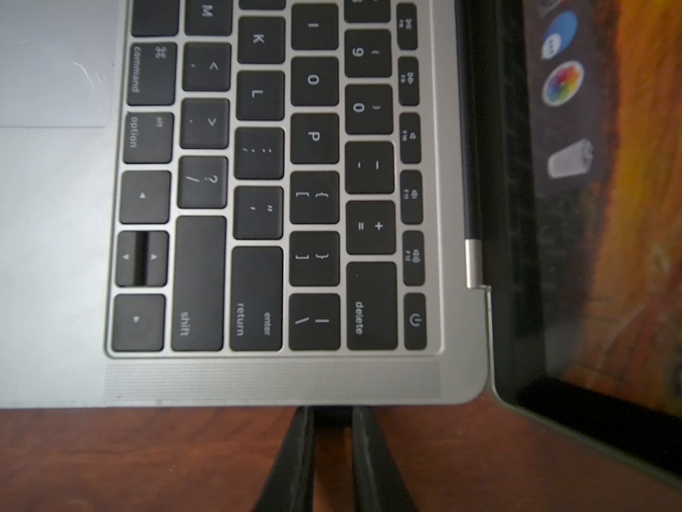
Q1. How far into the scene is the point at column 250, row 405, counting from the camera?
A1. About 91 millimeters.

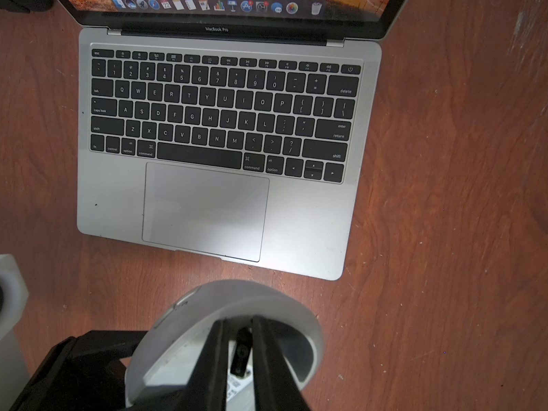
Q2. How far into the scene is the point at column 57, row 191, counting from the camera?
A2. About 244 millimeters.

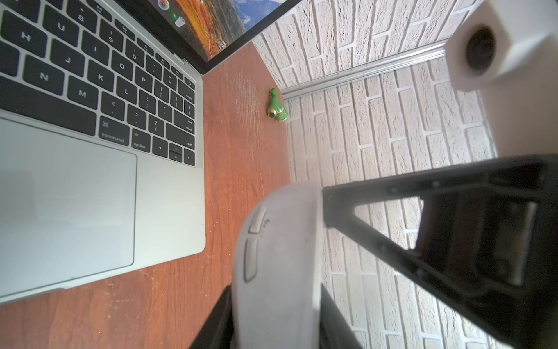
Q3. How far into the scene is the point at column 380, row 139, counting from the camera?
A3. About 628 millimeters.

